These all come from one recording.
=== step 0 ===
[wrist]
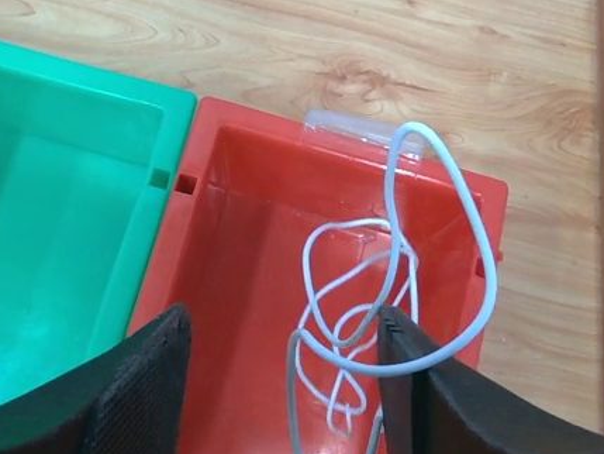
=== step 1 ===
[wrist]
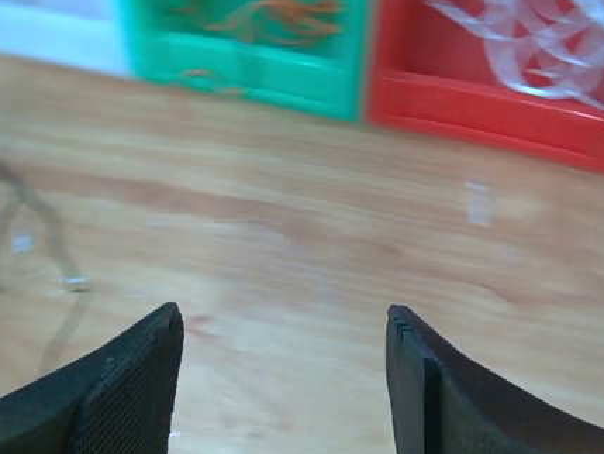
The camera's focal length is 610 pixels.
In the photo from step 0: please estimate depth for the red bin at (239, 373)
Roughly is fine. 27 cm
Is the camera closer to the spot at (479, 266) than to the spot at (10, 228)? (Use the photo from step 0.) Yes
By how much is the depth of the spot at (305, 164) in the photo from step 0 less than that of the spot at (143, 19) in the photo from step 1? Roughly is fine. 6 cm
